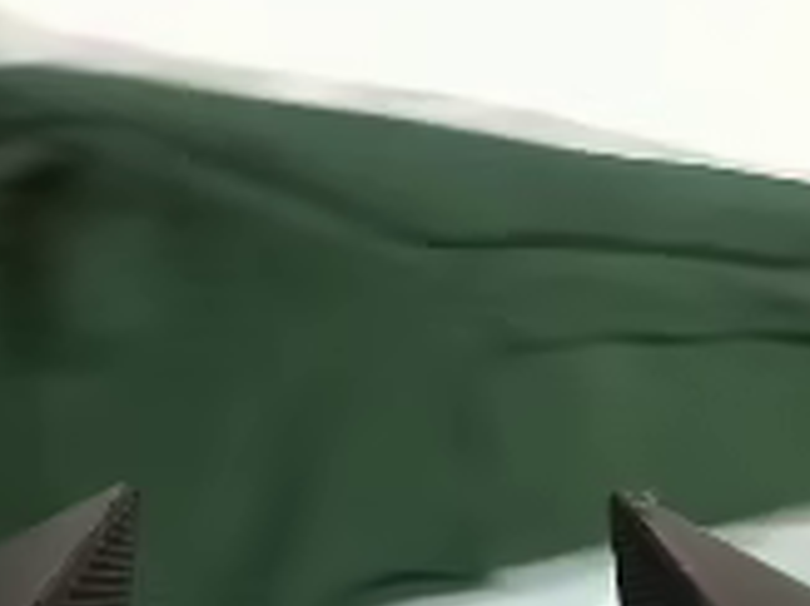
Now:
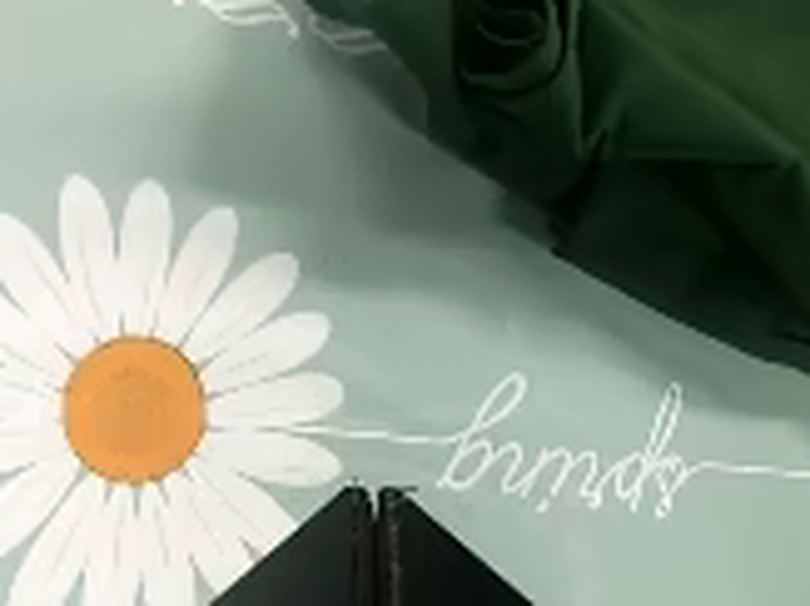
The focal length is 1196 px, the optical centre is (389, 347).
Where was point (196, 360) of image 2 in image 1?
out of view
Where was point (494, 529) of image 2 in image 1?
out of view
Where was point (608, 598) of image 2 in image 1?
out of view
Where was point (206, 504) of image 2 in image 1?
out of view
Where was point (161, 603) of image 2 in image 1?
out of view
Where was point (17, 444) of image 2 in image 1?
out of view
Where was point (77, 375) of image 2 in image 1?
out of view
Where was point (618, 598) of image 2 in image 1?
out of view
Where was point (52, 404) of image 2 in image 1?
out of view
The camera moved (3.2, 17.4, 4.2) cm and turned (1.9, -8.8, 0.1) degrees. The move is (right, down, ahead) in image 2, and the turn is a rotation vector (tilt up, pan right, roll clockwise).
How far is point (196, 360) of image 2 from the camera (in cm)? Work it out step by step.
Match in image 1: out of view, so can't triangulate
Estimated depth ~ 31.5 cm
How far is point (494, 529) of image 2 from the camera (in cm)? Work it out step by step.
Match in image 1: out of view, so can't triangulate
Estimated depth ~ 35.5 cm
